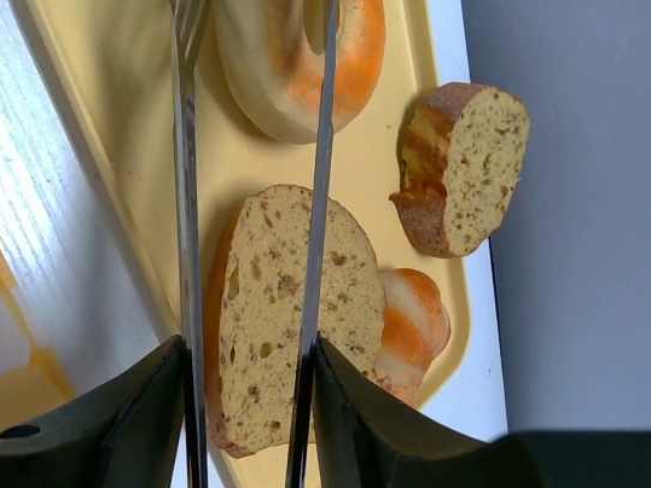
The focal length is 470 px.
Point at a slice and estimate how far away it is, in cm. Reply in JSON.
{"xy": [465, 137], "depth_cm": 27.8}
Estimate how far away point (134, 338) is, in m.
0.198
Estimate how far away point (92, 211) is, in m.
0.180
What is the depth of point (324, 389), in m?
0.113
